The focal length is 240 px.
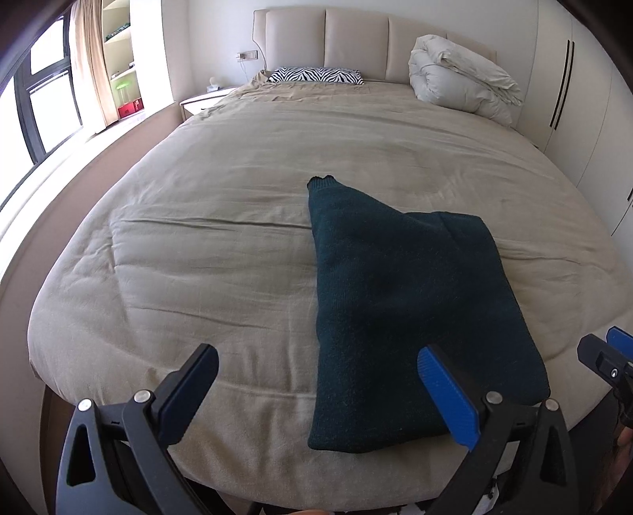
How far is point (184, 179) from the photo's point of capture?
0.388 m

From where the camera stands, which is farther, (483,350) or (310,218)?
(310,218)

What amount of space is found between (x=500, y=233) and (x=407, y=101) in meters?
1.000

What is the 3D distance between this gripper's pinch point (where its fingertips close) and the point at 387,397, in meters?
0.075

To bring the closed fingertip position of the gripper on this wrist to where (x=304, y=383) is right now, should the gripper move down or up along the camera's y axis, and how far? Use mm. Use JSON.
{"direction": "down", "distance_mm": 57}

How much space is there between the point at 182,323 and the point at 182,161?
410 mm

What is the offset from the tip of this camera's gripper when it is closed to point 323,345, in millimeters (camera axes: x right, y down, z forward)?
(6, 19, 50)

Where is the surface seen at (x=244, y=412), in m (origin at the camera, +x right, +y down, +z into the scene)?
(-0.059, 0.114, 0.172)

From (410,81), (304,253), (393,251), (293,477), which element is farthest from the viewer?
(410,81)

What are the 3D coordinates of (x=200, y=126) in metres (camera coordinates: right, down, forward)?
(-0.367, -0.472, 0.606)

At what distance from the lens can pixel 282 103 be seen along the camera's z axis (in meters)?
0.738

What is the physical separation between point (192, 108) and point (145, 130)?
0.456 m

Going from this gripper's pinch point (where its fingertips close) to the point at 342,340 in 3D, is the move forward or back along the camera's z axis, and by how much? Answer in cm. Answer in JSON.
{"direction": "forward", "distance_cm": 4.3}

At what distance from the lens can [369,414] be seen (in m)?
0.142

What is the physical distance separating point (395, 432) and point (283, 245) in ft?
0.742

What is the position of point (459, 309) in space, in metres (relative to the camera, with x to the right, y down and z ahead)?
(0.134, 0.032, 0.195)

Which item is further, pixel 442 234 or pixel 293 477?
pixel 442 234

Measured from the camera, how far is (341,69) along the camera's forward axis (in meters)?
1.197

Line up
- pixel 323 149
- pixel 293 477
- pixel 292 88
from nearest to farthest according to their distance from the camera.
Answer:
pixel 293 477, pixel 323 149, pixel 292 88

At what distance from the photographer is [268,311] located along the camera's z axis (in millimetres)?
232

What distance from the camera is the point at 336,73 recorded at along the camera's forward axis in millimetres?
1149

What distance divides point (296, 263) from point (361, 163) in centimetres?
27.9

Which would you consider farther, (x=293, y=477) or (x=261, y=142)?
(x=261, y=142)

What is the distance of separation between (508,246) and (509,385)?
0.829 ft

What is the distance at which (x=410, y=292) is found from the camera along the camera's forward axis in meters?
0.202

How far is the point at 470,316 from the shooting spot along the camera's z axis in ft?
0.631

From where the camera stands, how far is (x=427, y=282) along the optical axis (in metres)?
0.209
